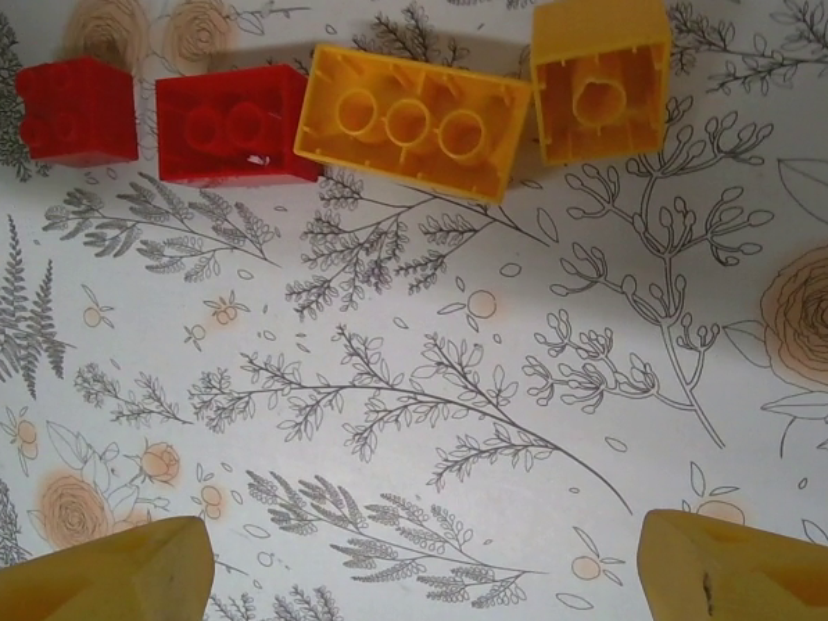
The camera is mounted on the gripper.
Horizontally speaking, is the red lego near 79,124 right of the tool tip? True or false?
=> false
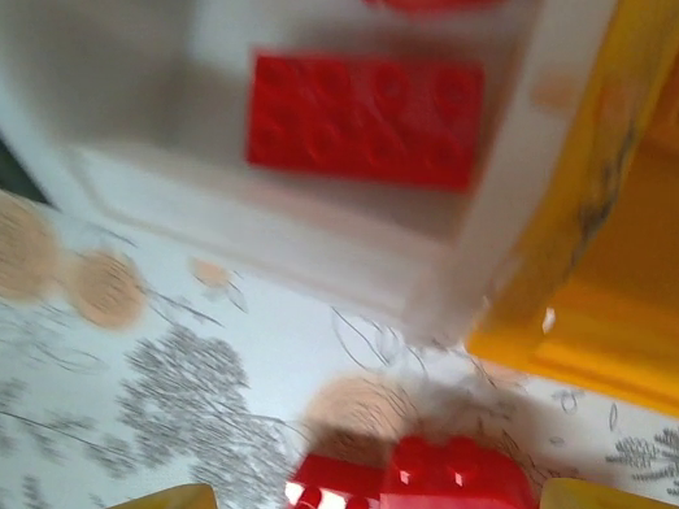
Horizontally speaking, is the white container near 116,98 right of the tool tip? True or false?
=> false
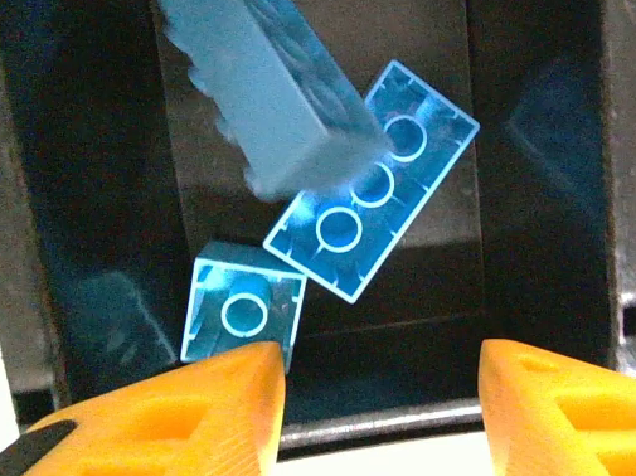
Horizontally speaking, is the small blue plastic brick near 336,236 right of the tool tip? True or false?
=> false
